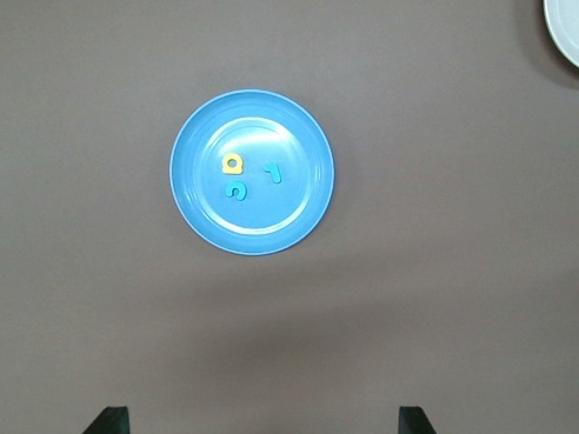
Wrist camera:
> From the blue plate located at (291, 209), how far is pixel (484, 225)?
Around 25.2cm
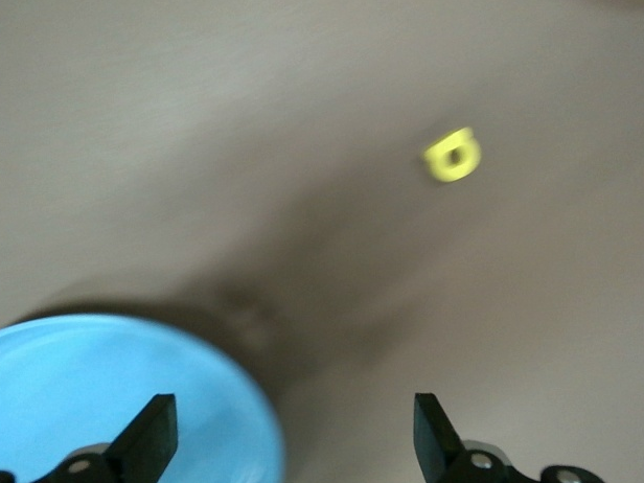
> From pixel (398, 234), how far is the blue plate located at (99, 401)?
Around 19.8cm
